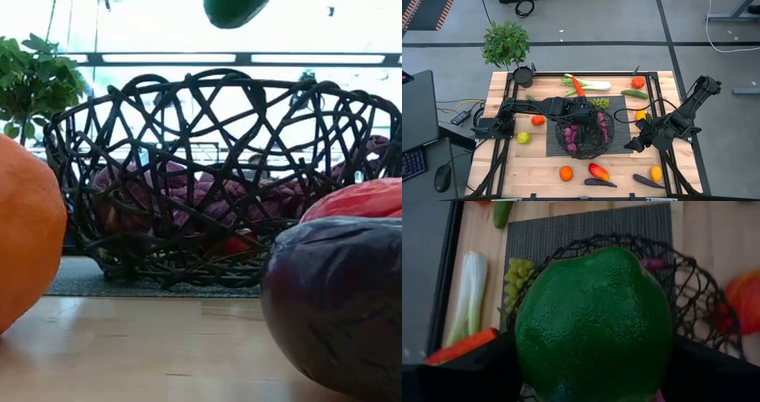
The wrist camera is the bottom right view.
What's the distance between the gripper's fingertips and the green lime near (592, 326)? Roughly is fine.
About 2 inches.
